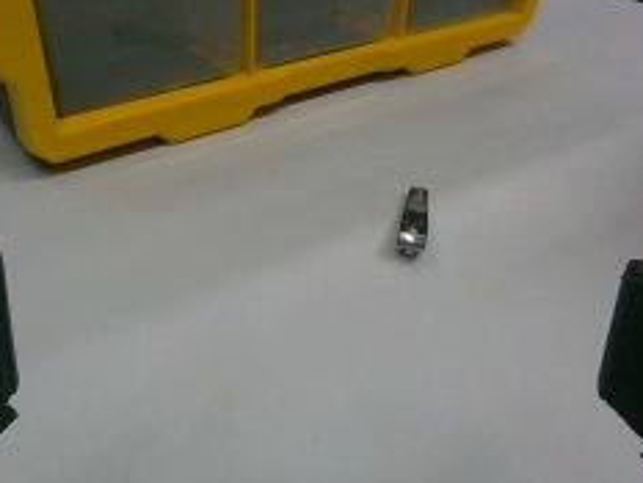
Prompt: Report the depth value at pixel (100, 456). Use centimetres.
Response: around 17.4 centimetres

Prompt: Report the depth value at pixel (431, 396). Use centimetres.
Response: around 20.6 centimetres

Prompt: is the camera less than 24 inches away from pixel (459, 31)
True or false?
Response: true

